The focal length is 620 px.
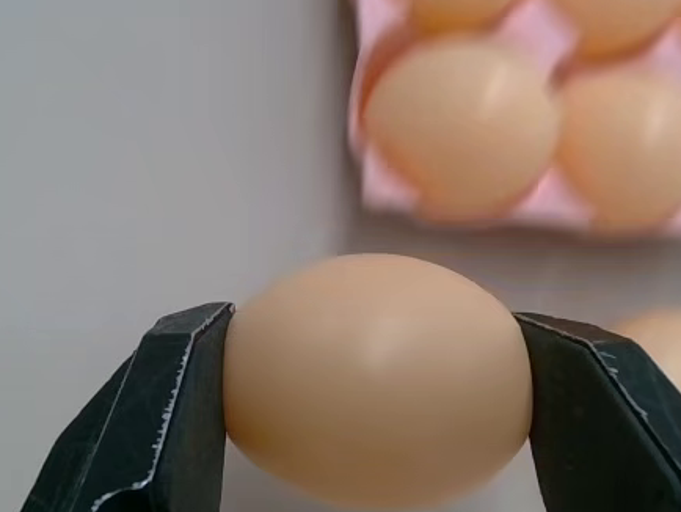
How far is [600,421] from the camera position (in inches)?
2.81

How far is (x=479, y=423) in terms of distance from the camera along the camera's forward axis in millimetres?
83

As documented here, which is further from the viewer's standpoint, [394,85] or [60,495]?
[394,85]

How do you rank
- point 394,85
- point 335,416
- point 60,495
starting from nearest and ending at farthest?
point 60,495, point 335,416, point 394,85

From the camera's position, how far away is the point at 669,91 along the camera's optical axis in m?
0.157

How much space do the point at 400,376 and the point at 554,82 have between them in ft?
0.366

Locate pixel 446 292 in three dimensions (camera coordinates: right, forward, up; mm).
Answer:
(15, 89, -5)

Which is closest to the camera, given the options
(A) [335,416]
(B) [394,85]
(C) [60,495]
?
(C) [60,495]

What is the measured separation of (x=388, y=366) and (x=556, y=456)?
0.086 ft

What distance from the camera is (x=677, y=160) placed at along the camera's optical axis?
15.0cm

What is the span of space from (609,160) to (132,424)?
0.410 feet

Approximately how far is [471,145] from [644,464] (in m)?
0.090

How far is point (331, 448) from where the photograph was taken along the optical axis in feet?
0.268

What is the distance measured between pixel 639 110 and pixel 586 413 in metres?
0.102

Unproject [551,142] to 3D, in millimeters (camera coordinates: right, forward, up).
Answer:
(49, 145, 26)

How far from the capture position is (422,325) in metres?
0.084

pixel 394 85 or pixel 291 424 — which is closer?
pixel 291 424

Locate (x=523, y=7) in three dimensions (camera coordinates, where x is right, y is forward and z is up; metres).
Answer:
(0.047, 0.164, 0.064)

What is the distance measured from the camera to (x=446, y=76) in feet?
0.472

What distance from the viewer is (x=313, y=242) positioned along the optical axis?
15.6 centimetres

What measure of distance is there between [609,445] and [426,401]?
0.023 metres

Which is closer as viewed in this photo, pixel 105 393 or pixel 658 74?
pixel 105 393

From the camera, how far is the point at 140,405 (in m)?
0.067
